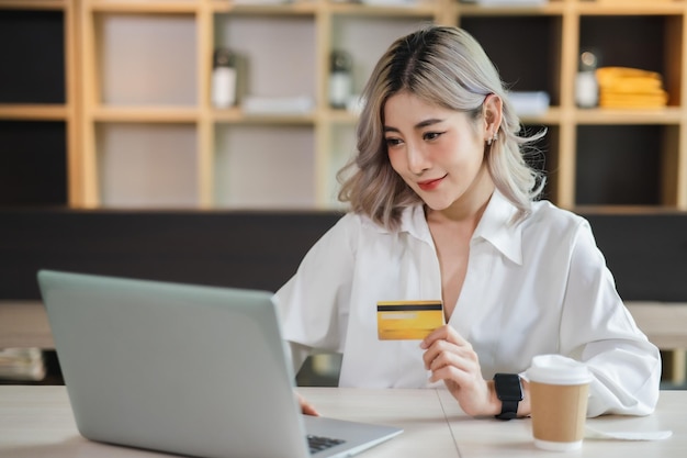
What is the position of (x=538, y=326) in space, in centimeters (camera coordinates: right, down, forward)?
(40, 20, 195)

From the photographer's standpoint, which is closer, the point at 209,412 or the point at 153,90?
the point at 209,412

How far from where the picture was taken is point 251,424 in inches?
47.6

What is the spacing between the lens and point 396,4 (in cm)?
364

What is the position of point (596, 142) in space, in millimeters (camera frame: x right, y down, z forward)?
(1056, -362, 3967)

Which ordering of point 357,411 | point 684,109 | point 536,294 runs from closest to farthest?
point 357,411
point 536,294
point 684,109

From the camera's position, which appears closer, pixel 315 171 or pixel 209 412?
pixel 209 412

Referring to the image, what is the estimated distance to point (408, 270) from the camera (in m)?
2.07

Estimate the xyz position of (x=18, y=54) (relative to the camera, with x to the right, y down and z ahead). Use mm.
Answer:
(-1334, -715, 3895)

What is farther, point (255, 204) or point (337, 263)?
point (255, 204)

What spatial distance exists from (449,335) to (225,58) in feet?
8.09

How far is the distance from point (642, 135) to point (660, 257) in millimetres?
839

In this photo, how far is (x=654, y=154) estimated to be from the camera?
3.93 meters

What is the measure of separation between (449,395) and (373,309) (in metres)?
0.41

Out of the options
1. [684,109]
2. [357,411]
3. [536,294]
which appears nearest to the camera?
[357,411]

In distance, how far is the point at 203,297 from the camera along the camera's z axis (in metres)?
1.16

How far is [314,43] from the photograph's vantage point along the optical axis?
397 cm

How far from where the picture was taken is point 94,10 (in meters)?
3.76

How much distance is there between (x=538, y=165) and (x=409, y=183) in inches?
77.4

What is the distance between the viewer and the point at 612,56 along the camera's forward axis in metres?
3.89

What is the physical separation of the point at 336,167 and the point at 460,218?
194 cm

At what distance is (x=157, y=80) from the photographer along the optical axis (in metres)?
4.00

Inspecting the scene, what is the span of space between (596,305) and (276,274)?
1.68m
